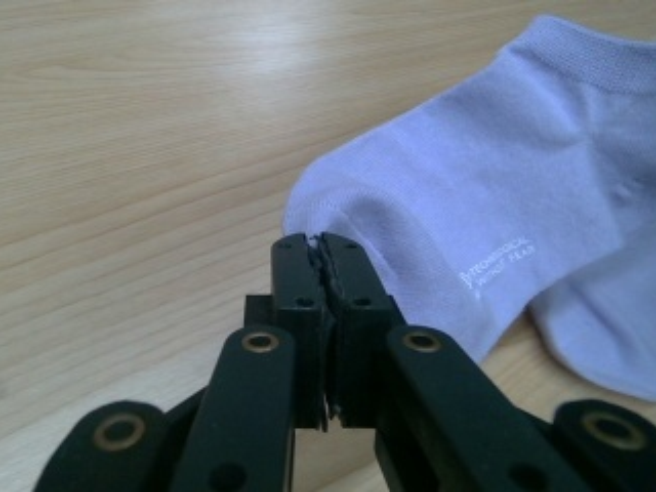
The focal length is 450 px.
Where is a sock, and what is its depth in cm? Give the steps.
Location: (501, 187)
Edges: (447, 91), (580, 265)
Apparent span = √((580 − 447)² + (265 − 91)²) = 219 px
True span ≈ 7.8 cm
Distance = focal length × true span / apparent span = 450 × 7.8 / 219 = 16.0 cm
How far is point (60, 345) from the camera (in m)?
0.170
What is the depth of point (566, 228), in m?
0.157
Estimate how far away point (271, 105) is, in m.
0.254
